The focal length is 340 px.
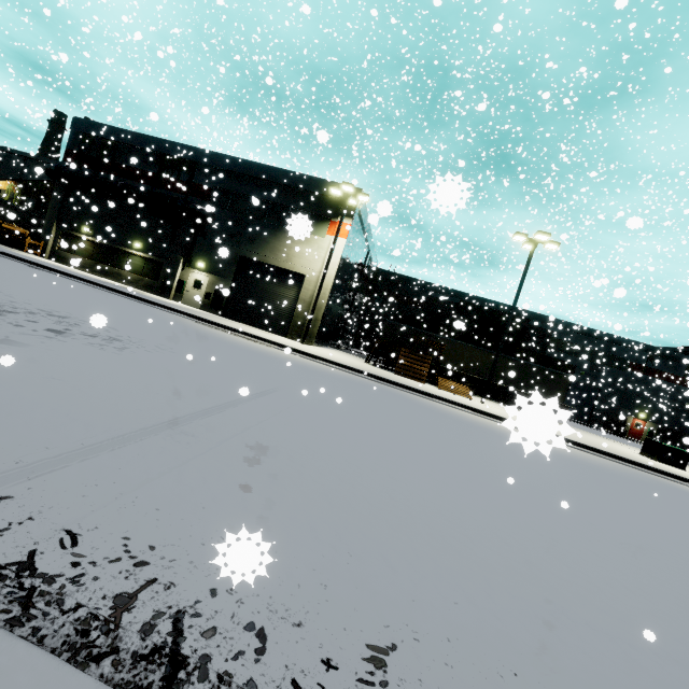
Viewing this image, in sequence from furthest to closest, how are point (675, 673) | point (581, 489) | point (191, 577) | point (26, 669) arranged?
point (581, 489)
point (675, 673)
point (191, 577)
point (26, 669)

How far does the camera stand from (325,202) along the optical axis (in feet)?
76.6

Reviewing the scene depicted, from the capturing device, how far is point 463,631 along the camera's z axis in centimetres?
229

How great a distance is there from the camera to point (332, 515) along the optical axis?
3201mm

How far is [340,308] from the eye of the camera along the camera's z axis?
29.6 m

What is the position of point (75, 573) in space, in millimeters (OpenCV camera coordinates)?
(-1428, 1216, 1831)

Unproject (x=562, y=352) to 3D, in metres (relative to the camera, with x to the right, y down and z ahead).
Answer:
(26.22, 0.97, 41.44)

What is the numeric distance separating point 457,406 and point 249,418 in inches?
492

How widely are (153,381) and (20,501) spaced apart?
3482 millimetres

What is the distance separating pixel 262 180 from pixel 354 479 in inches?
966

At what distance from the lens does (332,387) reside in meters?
10.6

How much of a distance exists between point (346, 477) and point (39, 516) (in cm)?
285

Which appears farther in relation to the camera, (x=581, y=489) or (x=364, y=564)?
(x=581, y=489)

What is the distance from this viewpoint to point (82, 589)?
5.76 ft

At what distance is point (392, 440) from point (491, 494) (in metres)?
1.91

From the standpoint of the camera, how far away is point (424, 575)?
2.75m

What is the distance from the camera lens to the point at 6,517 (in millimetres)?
2039

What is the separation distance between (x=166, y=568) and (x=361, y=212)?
2497cm

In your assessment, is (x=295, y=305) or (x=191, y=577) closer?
(x=191, y=577)

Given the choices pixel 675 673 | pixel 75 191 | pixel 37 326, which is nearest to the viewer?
pixel 675 673

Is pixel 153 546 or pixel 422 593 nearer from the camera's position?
pixel 153 546

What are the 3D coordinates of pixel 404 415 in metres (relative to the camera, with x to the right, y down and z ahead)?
(1.69, 1.99, 9.73)

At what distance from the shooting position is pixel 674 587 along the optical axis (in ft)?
13.2
